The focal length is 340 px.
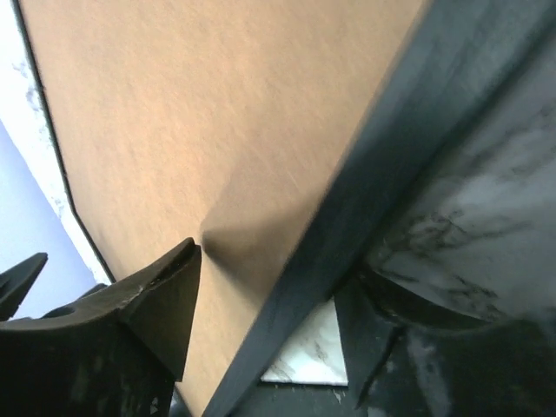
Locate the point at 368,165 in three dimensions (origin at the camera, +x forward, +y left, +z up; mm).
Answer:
(111, -29, 15)

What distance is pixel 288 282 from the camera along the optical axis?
17.0 centimetres

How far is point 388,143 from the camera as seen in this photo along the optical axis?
0.103m

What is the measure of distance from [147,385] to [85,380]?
3.5 cm

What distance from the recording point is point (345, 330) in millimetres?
125

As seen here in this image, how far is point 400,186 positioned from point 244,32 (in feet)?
0.261

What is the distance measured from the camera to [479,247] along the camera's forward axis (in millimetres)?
103

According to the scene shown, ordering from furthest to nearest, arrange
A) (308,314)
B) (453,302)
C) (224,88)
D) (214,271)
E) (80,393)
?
(214,271)
(308,314)
(224,88)
(453,302)
(80,393)

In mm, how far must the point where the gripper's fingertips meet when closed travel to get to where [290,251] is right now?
14

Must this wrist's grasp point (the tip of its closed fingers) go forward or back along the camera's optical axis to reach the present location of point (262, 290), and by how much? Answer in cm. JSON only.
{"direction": "forward", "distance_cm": 4.2}

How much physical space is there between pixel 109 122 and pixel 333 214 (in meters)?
0.204

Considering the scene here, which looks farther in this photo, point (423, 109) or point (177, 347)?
point (177, 347)

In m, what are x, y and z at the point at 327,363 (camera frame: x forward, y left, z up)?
(0.187, -0.026, -0.084)

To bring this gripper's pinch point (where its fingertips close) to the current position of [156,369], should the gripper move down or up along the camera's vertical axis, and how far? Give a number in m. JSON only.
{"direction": "down", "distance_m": 0.028}

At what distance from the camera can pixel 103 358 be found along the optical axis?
71 millimetres

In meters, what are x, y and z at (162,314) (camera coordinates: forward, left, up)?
(0.106, 0.037, -0.033)

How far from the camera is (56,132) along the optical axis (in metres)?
0.378

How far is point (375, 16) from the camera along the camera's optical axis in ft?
0.299

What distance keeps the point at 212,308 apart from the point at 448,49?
22.5 centimetres

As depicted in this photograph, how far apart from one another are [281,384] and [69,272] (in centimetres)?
61.2

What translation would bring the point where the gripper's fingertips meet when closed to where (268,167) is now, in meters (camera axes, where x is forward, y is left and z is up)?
(-0.004, -0.001, 0.038)

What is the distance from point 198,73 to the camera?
15.3 centimetres

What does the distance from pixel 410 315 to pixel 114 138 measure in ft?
0.833

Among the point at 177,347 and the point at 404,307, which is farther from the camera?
the point at 177,347

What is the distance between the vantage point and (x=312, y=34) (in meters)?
0.106

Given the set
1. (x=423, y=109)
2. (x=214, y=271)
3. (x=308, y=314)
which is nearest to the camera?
(x=423, y=109)

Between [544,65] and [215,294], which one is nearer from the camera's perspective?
[544,65]
